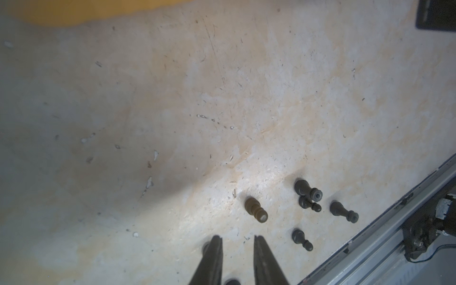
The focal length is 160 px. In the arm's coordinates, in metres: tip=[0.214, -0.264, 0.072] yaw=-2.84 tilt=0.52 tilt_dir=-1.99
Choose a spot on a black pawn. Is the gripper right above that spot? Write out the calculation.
Black pawn: at (338, 210)
Going straight down, the gripper lands at: (210, 200)
Offset right in the image ~ 0.156 m
Offset up in the image ~ -0.030 m
Image right, in the arm's axes = (cos(yaw), sin(yaw)) = (cos(-2.84), sin(-2.84)) = (-0.955, -0.297)
Image up, in the arm's axes = (-sin(yaw), cos(yaw)) = (0.297, -0.955)
Move = offset right * image right + offset up * image up = 0.156 * (-0.955, -0.297) + (-0.030) * (0.297, -0.955) = (-0.158, -0.018) m
Goal = tip + move = (0.214, -0.264) + (-0.158, -0.018) = (0.056, -0.282) m
Length of the move = sqrt((-0.158)**2 + (-0.018)**2) = 0.159 m
Lined up (within 0.02 m)? 0.159 >= 0.02, so no
